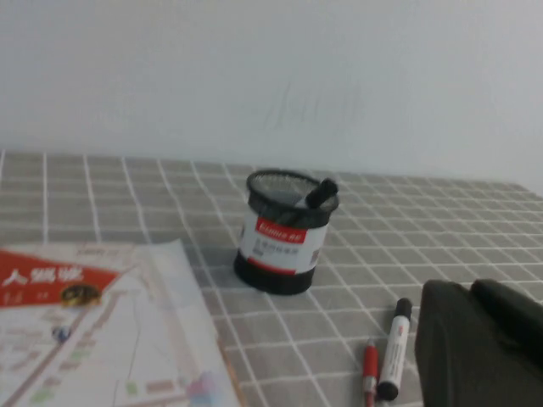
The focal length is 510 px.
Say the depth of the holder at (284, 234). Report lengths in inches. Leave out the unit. 18.2
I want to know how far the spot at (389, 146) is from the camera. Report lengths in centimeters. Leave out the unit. 85.7
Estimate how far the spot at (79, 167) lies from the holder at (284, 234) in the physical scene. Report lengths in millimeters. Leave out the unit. 329
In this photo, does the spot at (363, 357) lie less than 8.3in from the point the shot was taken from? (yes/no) no
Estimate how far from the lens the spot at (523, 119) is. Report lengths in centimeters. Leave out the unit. 92.2
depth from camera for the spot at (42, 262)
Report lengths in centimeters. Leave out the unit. 36.8
